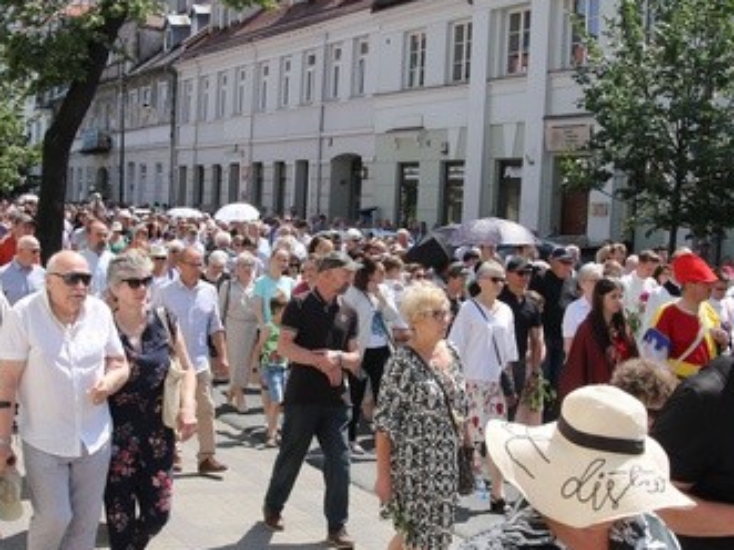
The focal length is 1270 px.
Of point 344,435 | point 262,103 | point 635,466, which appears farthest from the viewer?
point 262,103

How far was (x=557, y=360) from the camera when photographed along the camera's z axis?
14.0 meters

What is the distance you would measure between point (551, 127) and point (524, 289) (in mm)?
18573

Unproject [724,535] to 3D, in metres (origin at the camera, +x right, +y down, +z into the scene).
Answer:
(1.07, 0.78, 3.80)

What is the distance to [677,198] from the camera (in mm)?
21101

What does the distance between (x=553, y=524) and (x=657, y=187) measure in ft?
62.9

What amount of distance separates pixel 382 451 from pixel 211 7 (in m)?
51.2

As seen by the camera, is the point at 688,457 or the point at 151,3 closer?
the point at 688,457

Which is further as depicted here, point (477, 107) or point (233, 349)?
point (477, 107)

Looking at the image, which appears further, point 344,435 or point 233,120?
point 233,120

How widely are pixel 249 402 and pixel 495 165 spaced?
59.1 ft

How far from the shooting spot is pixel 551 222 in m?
29.5

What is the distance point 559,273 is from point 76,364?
8.52 m

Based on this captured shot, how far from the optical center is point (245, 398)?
49.2ft

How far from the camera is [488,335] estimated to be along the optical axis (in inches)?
371

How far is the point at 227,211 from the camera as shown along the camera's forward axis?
27759 mm

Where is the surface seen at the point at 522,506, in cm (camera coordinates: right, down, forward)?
(38, 56, 308)

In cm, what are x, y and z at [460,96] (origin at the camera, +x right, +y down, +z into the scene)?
(246, -471, 3333)

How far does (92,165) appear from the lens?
72434 millimetres

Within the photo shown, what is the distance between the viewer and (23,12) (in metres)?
17.0

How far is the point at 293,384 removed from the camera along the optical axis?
859 cm

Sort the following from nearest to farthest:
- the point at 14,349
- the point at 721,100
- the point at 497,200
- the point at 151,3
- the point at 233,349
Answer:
the point at 14,349, the point at 233,349, the point at 151,3, the point at 721,100, the point at 497,200

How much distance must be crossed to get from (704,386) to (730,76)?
1792 centimetres
